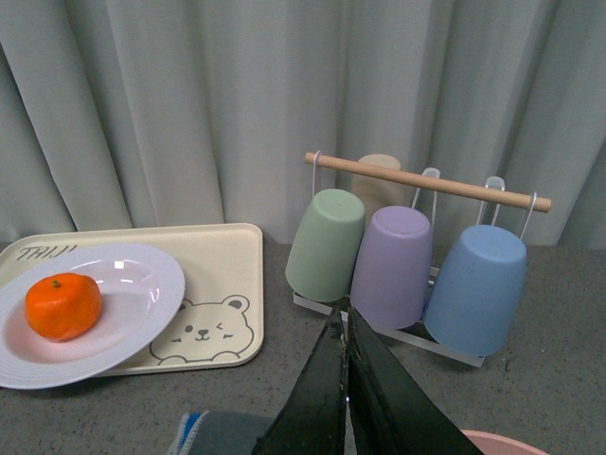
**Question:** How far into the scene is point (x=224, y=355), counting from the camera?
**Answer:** Around 41.2 centimeters.

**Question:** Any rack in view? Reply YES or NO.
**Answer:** YES.

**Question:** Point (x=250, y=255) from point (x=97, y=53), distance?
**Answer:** Around 32.9 centimeters.

